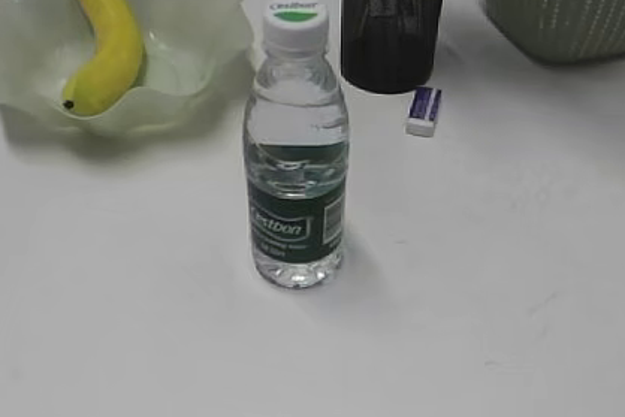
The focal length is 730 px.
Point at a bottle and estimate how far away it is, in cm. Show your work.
Pixel: (296, 177)
Opposite edges: (244, 143), (349, 143)
Apparent size = 349 − 244 = 105 px
Physical size ≈ 5.4 cm
Distance from the camera = focal length × physical size / apparent size = 730 × 5.4 / 105 = 37.5 cm
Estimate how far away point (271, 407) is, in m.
0.403
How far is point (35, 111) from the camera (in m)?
0.514
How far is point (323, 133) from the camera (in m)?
0.366
